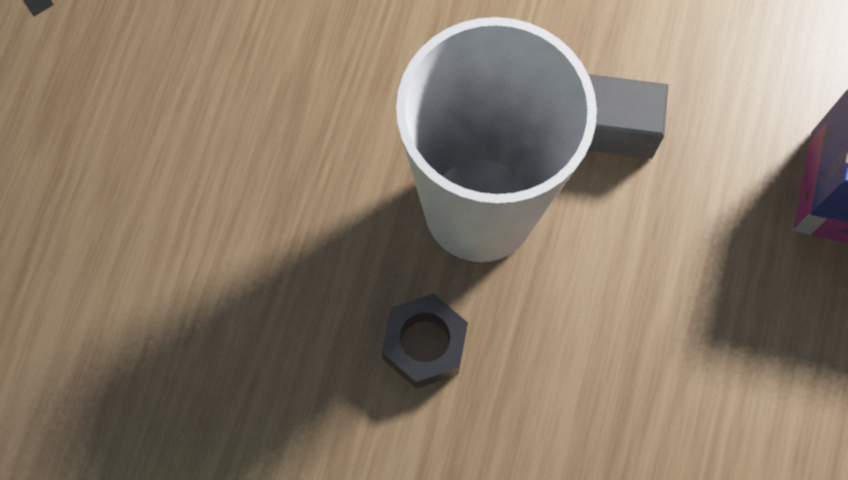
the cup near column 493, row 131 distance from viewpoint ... 497 mm
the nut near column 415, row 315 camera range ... 491 mm
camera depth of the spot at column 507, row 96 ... 468 mm
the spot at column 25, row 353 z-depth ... 501 mm
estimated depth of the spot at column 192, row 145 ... 527 mm
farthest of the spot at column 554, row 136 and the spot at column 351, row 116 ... The spot at column 351, row 116
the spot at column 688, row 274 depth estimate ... 512 mm
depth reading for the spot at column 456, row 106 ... 472 mm
